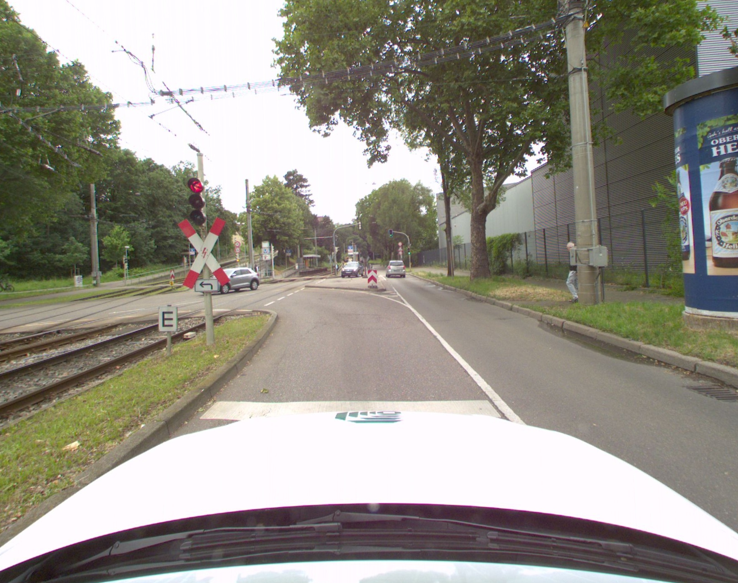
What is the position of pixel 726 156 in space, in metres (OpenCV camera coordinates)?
(5.75, -2.15, 6.44)

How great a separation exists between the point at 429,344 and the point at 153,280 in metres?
50.9

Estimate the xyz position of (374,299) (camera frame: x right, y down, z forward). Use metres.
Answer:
(0.21, 0.29, 16.64)

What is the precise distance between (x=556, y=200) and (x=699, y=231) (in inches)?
780

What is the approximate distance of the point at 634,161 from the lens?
1757cm

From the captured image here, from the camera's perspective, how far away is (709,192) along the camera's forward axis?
21.9 feet

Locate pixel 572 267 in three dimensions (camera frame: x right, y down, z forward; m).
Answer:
(5.99, -0.71, 12.05)

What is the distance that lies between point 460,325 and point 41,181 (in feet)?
92.2

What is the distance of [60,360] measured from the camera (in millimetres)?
7885

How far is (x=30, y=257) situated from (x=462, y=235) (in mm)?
53599

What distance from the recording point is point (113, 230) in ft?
170

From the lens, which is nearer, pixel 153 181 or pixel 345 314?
pixel 345 314

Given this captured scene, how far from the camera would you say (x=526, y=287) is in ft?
51.3

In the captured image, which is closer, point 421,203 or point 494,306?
point 494,306

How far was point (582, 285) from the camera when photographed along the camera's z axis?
10638 millimetres

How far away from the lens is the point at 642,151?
17.1 m

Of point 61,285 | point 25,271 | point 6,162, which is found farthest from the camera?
point 25,271

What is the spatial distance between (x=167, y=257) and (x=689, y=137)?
7191 centimetres

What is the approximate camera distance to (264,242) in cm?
5193

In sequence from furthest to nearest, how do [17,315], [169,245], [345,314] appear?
[169,245] → [17,315] → [345,314]

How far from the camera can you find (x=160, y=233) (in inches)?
2505

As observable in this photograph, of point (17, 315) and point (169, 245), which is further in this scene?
point (169, 245)

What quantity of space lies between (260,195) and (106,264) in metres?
23.9
